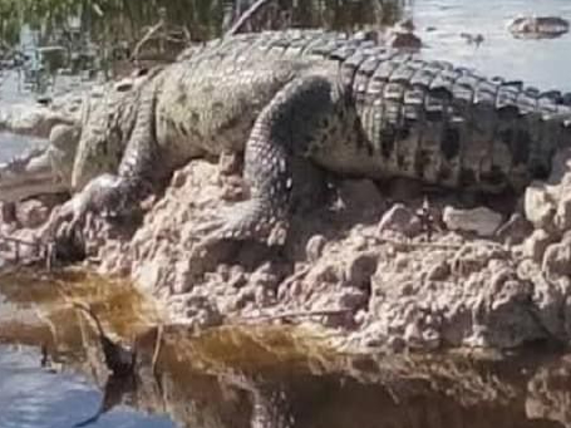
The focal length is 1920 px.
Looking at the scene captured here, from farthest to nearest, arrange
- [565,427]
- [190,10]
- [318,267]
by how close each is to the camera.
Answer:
[190,10] → [318,267] → [565,427]

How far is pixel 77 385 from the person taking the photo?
662 cm

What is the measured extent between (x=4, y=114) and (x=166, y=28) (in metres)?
5.38

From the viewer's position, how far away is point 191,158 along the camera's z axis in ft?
27.4

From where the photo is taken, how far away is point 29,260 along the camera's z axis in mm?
8204

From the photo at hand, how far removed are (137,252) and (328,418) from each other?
6.47ft

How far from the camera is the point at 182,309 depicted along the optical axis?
285 inches

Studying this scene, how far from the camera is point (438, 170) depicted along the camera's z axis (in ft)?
24.3

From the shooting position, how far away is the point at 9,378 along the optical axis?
6.72 meters

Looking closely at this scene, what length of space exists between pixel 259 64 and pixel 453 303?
1600mm

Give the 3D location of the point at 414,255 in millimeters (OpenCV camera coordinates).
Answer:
(474, 152, 7028)

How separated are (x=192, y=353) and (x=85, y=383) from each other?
1.44 ft

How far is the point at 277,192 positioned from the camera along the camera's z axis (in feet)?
24.6

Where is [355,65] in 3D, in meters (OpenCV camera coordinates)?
(0.28, -0.59, 7.61)

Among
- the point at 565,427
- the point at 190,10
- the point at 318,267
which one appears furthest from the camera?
the point at 190,10

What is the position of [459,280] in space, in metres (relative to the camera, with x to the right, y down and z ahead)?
(0.62, 0.24, 6.84)

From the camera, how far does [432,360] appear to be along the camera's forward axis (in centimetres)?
660

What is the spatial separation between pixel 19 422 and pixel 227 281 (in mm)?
1361

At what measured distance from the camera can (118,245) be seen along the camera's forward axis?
810 centimetres

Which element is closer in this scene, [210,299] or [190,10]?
[210,299]

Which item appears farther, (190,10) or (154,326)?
(190,10)

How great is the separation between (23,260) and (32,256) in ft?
0.13
